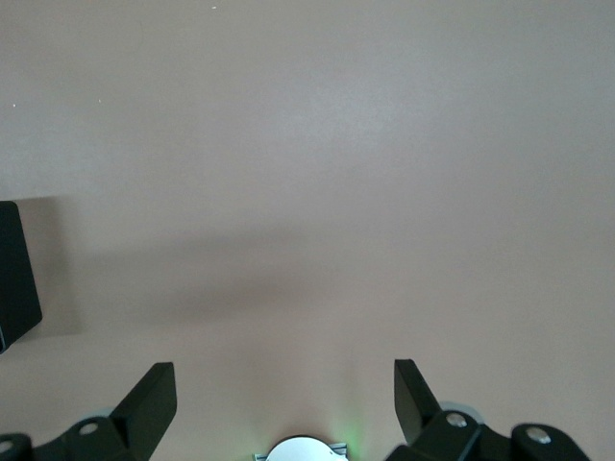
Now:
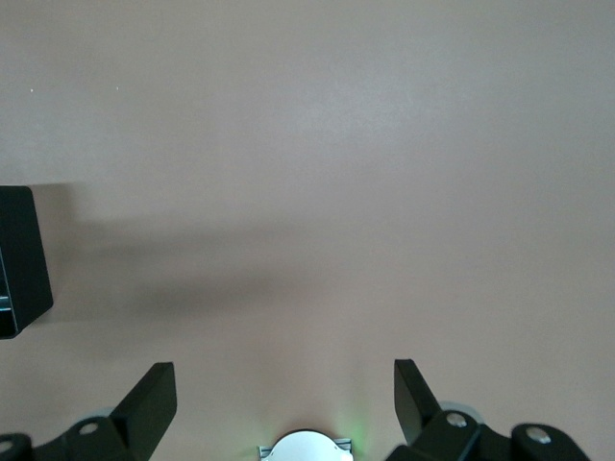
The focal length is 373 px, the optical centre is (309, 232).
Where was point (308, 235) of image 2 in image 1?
[296, 241]
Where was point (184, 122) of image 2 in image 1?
[168, 132]
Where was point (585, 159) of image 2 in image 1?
[567, 156]
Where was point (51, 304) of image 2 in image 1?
[40, 319]
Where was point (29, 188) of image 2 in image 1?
[14, 203]
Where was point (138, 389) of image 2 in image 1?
on the gripper
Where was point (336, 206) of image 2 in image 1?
[322, 211]
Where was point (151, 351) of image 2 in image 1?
[143, 360]
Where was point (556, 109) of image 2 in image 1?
[537, 108]
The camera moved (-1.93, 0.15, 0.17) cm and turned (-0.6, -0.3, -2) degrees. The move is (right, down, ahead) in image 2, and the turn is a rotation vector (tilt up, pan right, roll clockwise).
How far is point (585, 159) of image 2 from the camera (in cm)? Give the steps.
Same point in image 1: (567, 156)
Lens distortion: small
With the camera's turn undone = (567, 156) rotated by (0.6, 0.3, 2) degrees = (573, 161)
Shift in x = 573 - 585 = -12 px
Pixels from centre = 573 - 309 = 264 px
Depth = (focal length · move right - pixels from centre · move ahead) / shift = (373 · (-1.93) - 264 · 0.17) / (-12) = (-719.89 - 44.88) / (-12) = -764.77 / (-12) = 63.7 cm
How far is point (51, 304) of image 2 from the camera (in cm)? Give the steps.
Same point in image 1: (40, 319)
Lens distortion: small
With the camera's turn undone = (40, 319) rotated by (0.6, 0.3, 2) degrees = (41, 305)
Shift in x = 41 - 51 = -10 px
Pixels from centre = 41 - 309 = -268 px
Depth = (focal length · move right - pixels from centre · move ahead) / shift = (373 · (-1.93) - (-268) · 0.17) / (-10) = (-719.89 - (-45.56)) / (-10) = -674.33 / (-10) = 67.4 cm
